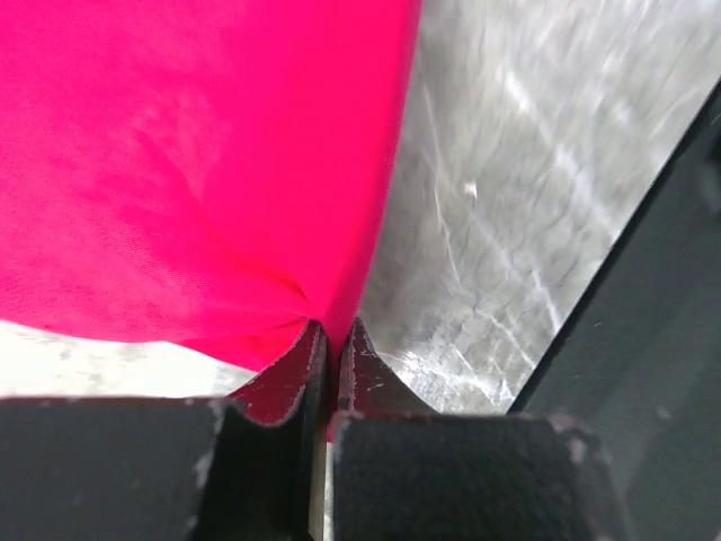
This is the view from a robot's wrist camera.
Which of the surface at (25, 317) and the surface at (471, 461) is at the front, depth-wise?
A) the surface at (25, 317)
B) the surface at (471, 461)
B)

I want to know how far the surface at (128, 162) is from the camera.
A) 330 mm
B) 198 mm
B)

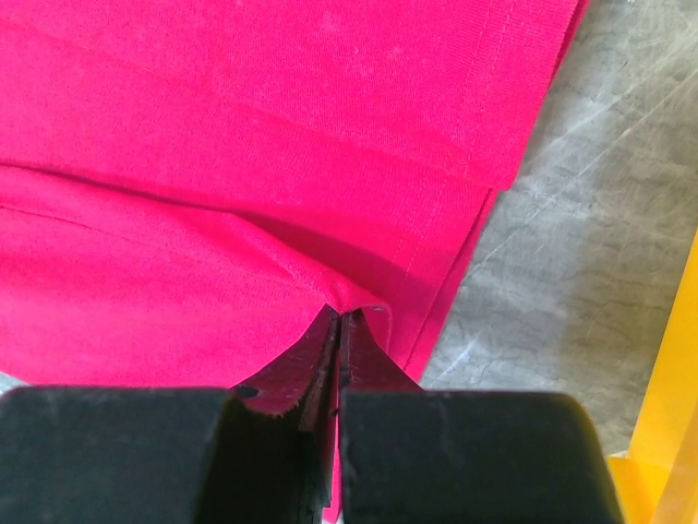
Which of the surface at (647, 437) and the surface at (632, 56) is at the front, depth-wise?
A) the surface at (647, 437)
B) the surface at (632, 56)
B)

I want to know how far the surface at (281, 328) is from the camera.
A) 183 mm
B) 110 mm
A)

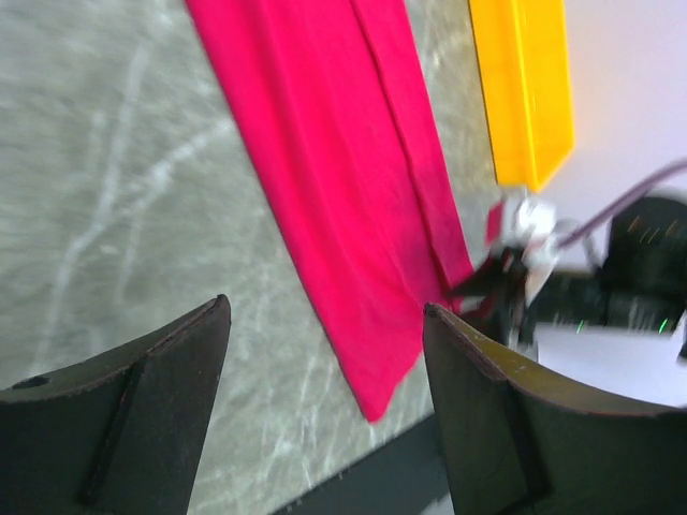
Which of the surface at (71, 446) and the surface at (127, 263) is at the front, depth-wise?
A) the surface at (127, 263)
B) the surface at (71, 446)
B)

I want to know how far the surface at (508, 73) is from the camera.
A) 562 mm
B) 921 mm
A)

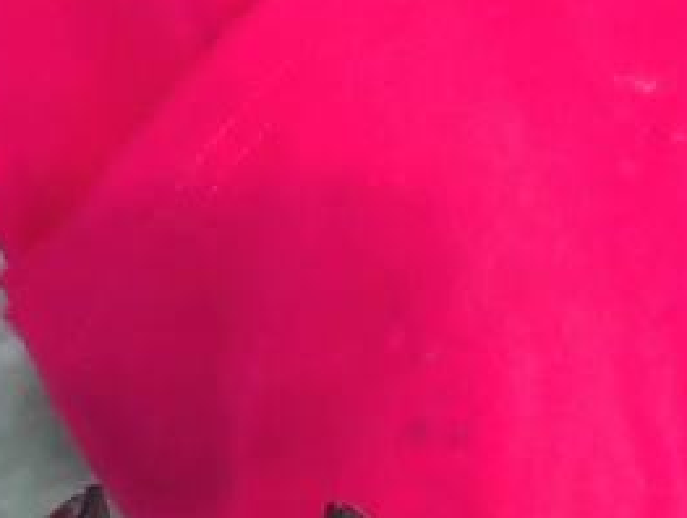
I want to know how far the surface at (466, 74) is from the camera.
A) 474 mm
B) 264 mm
B)

